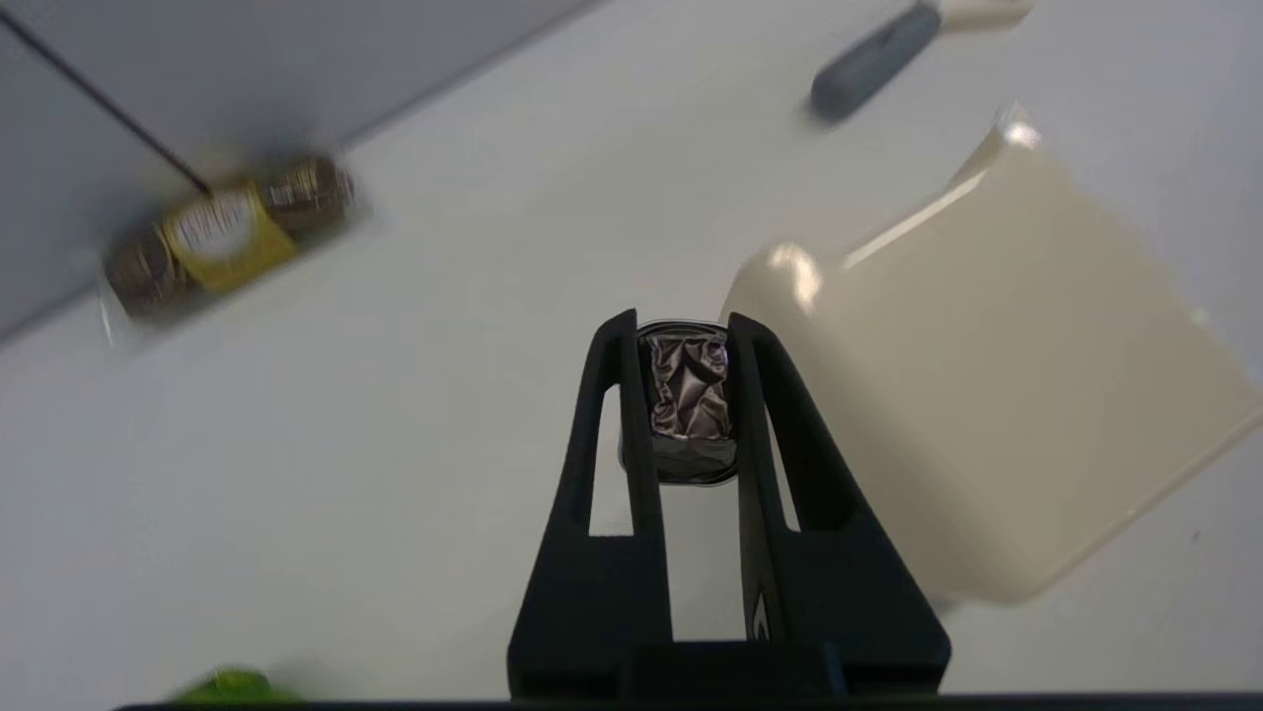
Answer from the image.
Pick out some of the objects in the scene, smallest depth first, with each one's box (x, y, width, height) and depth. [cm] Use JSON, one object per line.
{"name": "beige plastic tray", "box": [724, 117, 539, 483], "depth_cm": 18.5}
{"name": "brown packaged food roll", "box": [104, 155, 249, 163], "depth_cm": 28.6}

